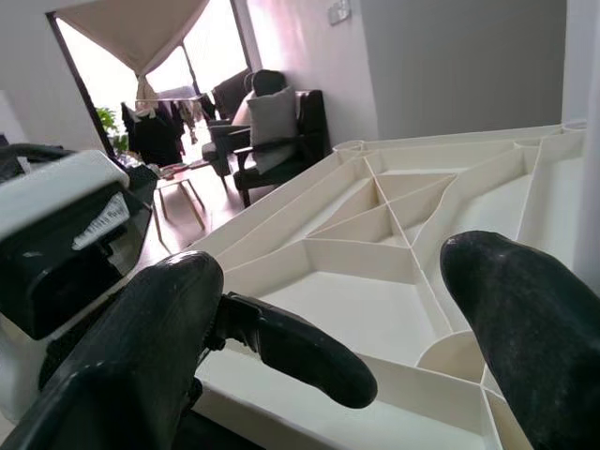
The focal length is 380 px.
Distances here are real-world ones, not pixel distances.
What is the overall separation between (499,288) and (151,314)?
66 mm

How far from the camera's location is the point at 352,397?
0.455ft

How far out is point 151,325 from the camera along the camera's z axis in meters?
0.063

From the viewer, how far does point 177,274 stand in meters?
0.078

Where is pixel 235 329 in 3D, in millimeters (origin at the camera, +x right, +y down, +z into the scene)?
(-28, 47, 161)

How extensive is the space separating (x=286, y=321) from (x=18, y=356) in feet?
0.308

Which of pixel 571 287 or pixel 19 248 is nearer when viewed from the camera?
pixel 571 287

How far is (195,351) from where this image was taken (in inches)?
3.24

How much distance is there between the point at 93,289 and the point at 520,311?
126 millimetres

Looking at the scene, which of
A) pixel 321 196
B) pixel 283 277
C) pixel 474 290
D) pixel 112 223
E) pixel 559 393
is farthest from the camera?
pixel 321 196

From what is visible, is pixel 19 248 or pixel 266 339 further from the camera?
pixel 266 339

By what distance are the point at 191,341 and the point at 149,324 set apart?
18 millimetres

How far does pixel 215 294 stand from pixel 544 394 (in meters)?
0.073

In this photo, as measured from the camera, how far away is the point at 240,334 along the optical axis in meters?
0.160

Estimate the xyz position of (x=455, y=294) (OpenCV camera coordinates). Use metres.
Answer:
(0.039, 0.019, 0.096)

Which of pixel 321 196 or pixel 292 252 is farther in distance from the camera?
pixel 321 196

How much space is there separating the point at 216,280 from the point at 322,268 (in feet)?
0.833

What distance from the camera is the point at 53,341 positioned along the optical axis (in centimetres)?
12.7

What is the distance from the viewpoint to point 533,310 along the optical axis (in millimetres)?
66

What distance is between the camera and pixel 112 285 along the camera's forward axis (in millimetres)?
136

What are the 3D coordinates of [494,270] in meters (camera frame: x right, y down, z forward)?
(0.040, 0.011, 0.078)

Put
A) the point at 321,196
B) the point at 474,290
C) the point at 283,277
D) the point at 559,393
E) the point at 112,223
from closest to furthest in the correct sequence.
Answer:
1. the point at 559,393
2. the point at 474,290
3. the point at 112,223
4. the point at 283,277
5. the point at 321,196

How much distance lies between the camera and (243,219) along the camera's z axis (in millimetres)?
442
